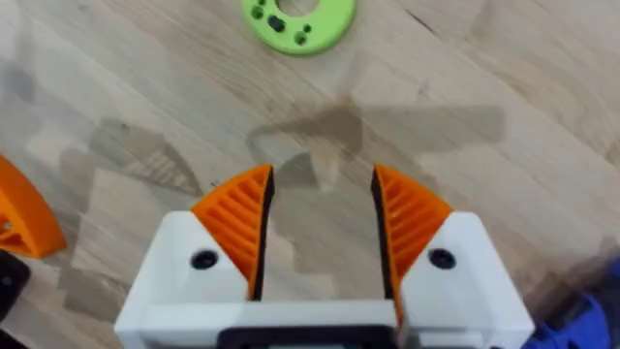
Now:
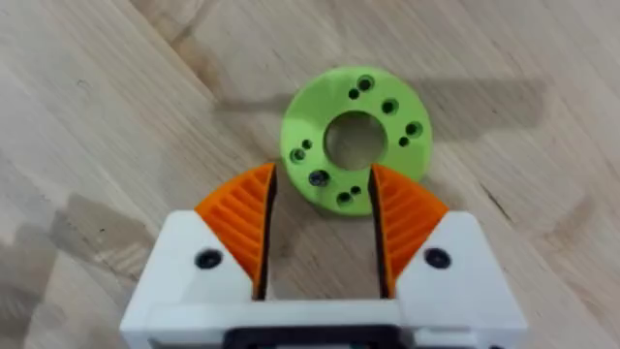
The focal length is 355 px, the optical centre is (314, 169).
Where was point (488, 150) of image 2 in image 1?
out of view
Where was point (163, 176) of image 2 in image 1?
[160, 67]
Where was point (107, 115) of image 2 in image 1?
[108, 29]
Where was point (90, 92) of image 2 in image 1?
[91, 14]
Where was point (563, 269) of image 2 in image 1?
[487, 62]
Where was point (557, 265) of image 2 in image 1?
[481, 59]
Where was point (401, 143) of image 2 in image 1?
out of view
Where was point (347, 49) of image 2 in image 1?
out of view
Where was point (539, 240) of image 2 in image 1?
[461, 43]
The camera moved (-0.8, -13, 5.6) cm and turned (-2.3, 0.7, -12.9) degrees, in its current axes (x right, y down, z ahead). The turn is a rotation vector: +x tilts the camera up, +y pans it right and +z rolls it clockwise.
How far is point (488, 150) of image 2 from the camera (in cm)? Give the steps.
In image 1: out of view, so can't triangulate
Estimated depth ≈ 22.0 cm
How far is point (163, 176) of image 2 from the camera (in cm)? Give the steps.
In image 1: (160, 67)
Lens distortion: small
Without the rotation = (160, 67) rotated by (2.3, -0.7, 12.9) degrees = (181, 18)
Shift in y = 18 - 176 = -158 px
Pixels from centre = 18 - 169 = -151 px
Depth = (focal length × move down - pixels from centre × move ahead) / shift = (355 × (-13) - (-151) × 5.6) / (-158) = (-4615 - (-845.6)) / (-158) = -3769.4 / (-158) = 23.9 cm
